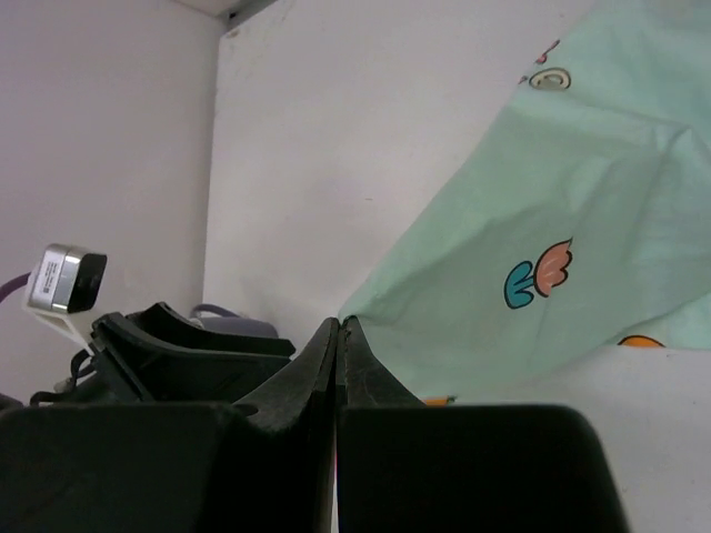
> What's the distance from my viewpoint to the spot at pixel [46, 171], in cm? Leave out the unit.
60.9
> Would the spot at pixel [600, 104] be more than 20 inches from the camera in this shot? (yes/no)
no
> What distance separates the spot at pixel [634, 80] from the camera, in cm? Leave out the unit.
26.3
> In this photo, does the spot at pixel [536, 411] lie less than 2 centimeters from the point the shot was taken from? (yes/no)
no
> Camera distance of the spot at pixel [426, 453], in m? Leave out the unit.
0.031
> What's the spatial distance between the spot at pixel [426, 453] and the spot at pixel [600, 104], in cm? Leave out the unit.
30.8
